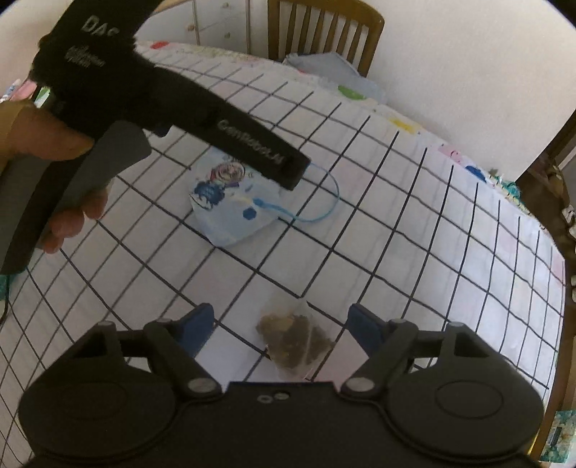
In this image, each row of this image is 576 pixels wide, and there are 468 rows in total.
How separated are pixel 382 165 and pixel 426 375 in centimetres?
23.0

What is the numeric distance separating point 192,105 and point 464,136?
3.545 feet

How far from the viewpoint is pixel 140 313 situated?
17.7cm

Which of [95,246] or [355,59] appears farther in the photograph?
[355,59]

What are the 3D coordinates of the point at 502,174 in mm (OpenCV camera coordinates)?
(904, -295, 801)

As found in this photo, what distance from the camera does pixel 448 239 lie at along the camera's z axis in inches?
8.49

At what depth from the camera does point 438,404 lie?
44 mm

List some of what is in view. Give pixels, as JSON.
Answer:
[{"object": "clear pyramid tea bag", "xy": [297, 338]}]

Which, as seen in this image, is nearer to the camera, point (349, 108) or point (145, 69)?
point (145, 69)

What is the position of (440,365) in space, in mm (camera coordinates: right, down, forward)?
(43, 33, 59)

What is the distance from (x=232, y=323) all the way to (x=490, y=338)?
22.4 cm

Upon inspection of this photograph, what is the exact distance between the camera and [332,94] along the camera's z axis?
0.961ft

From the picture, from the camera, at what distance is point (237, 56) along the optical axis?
0.33 m

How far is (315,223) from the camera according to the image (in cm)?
21.5

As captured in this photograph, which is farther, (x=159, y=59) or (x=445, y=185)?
(x=159, y=59)

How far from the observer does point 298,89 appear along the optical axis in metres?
0.29

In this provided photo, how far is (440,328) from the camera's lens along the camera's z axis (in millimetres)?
181

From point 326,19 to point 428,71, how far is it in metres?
0.39
